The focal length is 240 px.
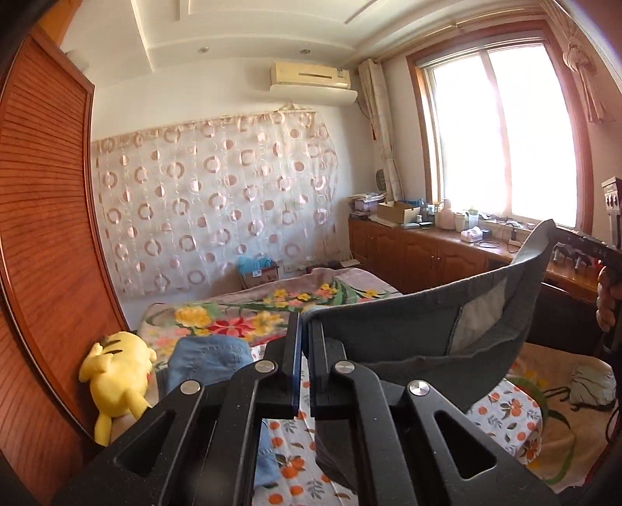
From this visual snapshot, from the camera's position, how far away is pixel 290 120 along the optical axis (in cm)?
192.4

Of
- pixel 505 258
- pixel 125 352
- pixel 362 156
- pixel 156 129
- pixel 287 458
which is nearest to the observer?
pixel 287 458

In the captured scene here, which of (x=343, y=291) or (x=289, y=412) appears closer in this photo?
(x=289, y=412)

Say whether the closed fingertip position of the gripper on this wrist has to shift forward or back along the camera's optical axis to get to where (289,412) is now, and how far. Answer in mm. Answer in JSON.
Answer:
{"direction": "back", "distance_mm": 67}

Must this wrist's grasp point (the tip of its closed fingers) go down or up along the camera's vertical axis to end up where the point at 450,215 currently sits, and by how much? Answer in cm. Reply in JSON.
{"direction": "up", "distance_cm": 38.4}

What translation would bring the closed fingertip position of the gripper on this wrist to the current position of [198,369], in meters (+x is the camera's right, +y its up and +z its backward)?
(-0.190, -0.159, -0.237)

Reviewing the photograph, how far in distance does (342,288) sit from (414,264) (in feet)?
2.25

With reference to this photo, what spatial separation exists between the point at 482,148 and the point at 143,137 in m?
2.75

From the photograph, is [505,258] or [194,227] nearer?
[505,258]

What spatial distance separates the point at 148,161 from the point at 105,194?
476 mm

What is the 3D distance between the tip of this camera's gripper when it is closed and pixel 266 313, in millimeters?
1138

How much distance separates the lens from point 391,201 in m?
2.11

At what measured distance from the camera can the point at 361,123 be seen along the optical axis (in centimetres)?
221.9

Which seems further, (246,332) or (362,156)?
(362,156)

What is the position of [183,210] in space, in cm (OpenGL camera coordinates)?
(-101.8, 41.8, -178.6)

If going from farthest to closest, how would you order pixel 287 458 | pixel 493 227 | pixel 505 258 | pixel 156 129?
pixel 156 129
pixel 493 227
pixel 505 258
pixel 287 458

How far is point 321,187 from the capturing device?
7.234 feet

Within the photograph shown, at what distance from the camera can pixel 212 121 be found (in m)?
1.68

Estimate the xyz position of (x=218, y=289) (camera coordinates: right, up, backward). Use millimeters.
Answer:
(-790, -257, -2067)

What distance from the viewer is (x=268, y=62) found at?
169.8cm

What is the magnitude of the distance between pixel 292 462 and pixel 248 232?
1952 millimetres

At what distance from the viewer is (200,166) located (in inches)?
68.80

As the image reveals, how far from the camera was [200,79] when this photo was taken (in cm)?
152.3

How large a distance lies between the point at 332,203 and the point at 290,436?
2.17 m

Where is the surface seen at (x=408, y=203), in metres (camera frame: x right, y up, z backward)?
(0.912, 0.507, -1.948)

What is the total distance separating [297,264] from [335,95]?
1.68m

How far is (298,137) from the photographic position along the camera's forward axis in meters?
2.00
